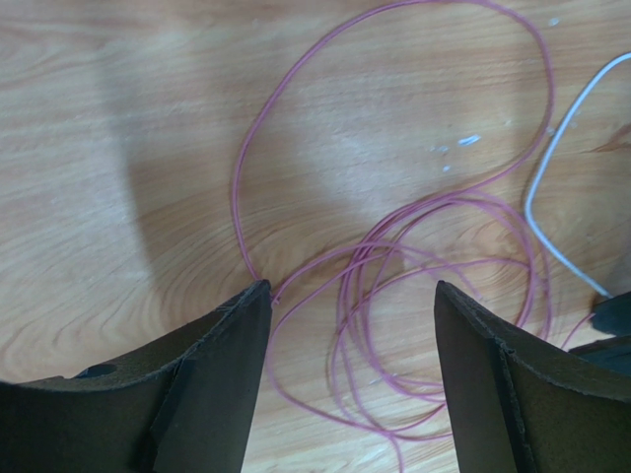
**Question:** Between the point at (516, 149) and the point at (439, 316), which is nearer the lens?
A) the point at (439, 316)
B) the point at (516, 149)
**Answer:** A

**Question:** From this vantage point, how far off is the point at (400, 353)?
A) 10.6in
B) 4.5in
C) 6.9in
D) 3.0in
**Answer:** C

**Question:** Range to the point at (281, 278)?
A) 3.0in
B) 12.6in
C) 6.1in
**Answer:** C

**Question:** I need to know which of the point at (622, 328) and the point at (104, 269) is farther from the camera.
A) the point at (104, 269)
B) the point at (622, 328)
**Answer:** B

**Question:** The point at (149, 252) is how far from the camera?
A) 13.5in
B) 5.6in
C) 21.0in
D) 8.7in
**Answer:** B

**Question:** Give the 3D distance separating the point at (516, 149) and the point at (622, 328).
A) 19.7in
B) 9.1in
C) 42.6in
D) 4.2in
**Answer:** D

**Question:** If you stretched a string from the point at (439, 316) straight to the point at (400, 353), how long would it be?
A) 1.9in
B) 0.9in
**Answer:** A

